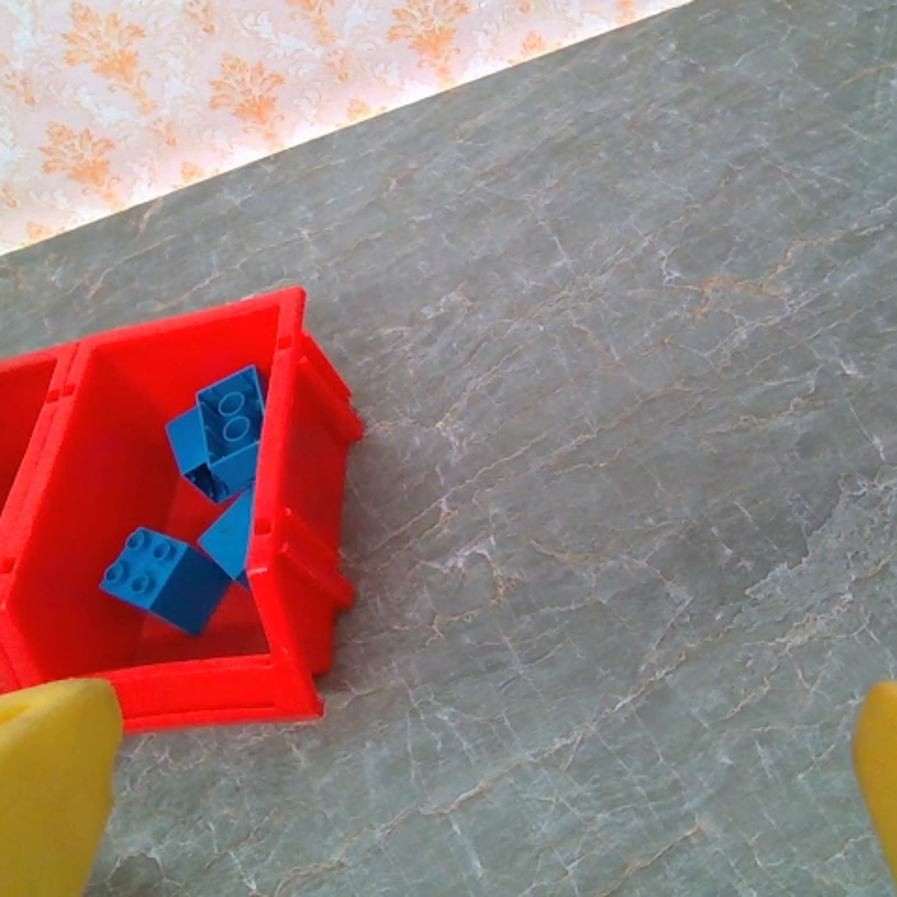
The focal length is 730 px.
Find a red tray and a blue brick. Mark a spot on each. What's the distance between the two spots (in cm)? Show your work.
Red tray: pixel (25, 462), depth ≈ 31.9 cm
Blue brick: pixel (167, 578), depth ≈ 31.4 cm
Difference in the image plane ≈ 8.2 cm
Depth difference = 31.9 − 31.4 = 0.5 cm
Distance = √(difference in the image plane² + depth difference²) = √(8.2² + 0.5²) = 8.2 cm
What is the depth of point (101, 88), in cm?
52.0
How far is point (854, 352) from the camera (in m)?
0.329
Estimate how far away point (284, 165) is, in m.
0.537
